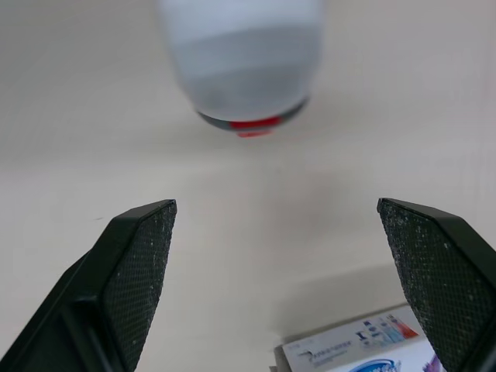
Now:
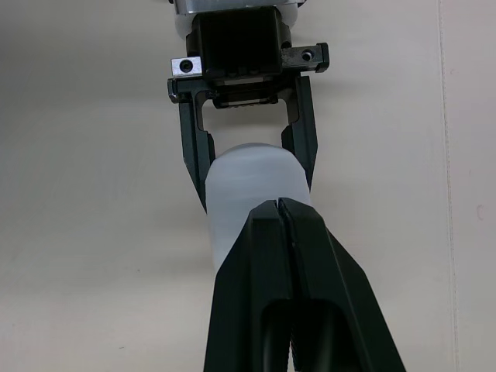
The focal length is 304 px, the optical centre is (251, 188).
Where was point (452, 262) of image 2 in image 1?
[484, 108]
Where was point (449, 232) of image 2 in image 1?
[485, 71]
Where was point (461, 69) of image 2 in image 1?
out of view
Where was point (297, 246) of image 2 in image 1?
on the gripper
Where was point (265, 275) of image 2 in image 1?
on the gripper
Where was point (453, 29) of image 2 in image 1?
out of view
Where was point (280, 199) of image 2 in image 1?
on the gripper
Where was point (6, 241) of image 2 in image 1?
out of view
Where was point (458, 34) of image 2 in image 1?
out of view
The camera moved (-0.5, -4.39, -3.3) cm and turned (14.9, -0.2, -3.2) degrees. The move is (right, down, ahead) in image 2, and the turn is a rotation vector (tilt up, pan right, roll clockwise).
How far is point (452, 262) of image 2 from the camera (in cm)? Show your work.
In image 1: (484, 108)
Lens distortion: small
Corrected for the turn = (484, 108) rotated by (-14.9, 0.2, 3.2) degrees = (481, 201)
Parallax in y = 201 - 262 = -61 px
Pixels from centre = 201 - 188 = 13 px
Depth = (focal length * move down - pixels from centre * move ahead) / parallax = (304 * (-4.39) - 13 * (-3.3)) / (-61) = (-1334.56 - (-42.9)) / (-61) = -1291.66 / (-61) = 21.2 cm
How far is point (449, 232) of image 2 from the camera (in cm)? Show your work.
In image 1: (485, 71)
Lens distortion: small
Corrected for the turn = (485, 71) rotated by (-14.9, 0.2, 3.2) degrees = (477, 167)
Parallax in y = 167 - 232 = -65 px
Pixels from centre = 167 - 188 = -21 px
Depth = (focal length * move down - pixels from centre * move ahead) / parallax = (304 * (-4.39) - (-21) * (-3.3)) / (-65) = (-1334.56 - 69.3) / (-65) = -1403.86 / (-65) = 21.6 cm
